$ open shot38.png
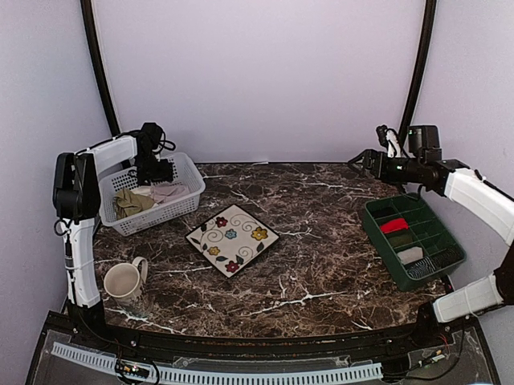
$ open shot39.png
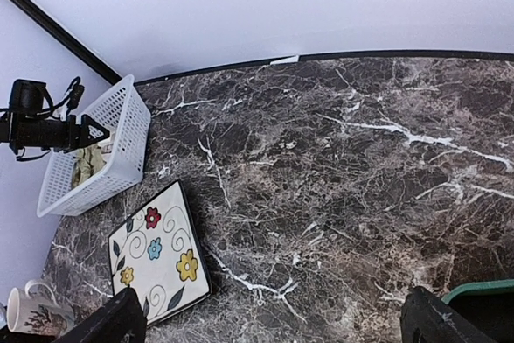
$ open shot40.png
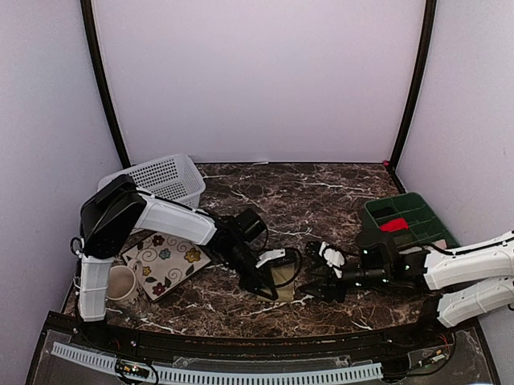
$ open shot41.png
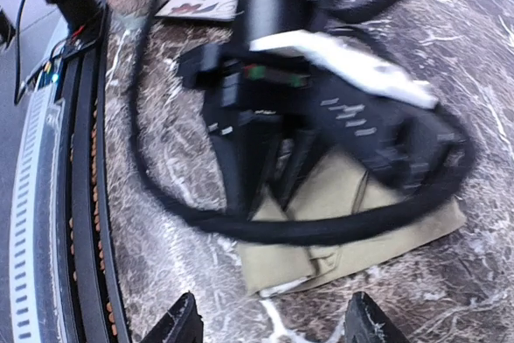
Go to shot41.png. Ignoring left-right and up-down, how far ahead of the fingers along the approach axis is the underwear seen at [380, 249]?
That'd be 7.7 centimeters.
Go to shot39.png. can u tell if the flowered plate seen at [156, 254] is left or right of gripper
Pretty sure it's left.
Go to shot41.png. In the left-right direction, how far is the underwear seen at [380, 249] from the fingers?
Looks like 6.9 centimeters right.
